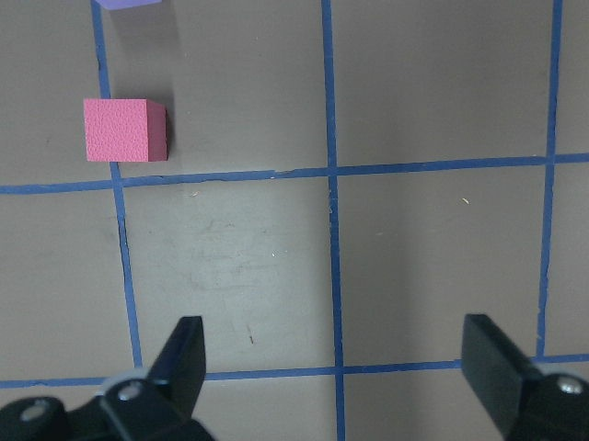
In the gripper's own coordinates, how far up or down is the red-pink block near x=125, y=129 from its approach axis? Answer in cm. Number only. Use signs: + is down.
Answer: -7.1
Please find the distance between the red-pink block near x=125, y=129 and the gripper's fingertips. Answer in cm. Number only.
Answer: 33.2
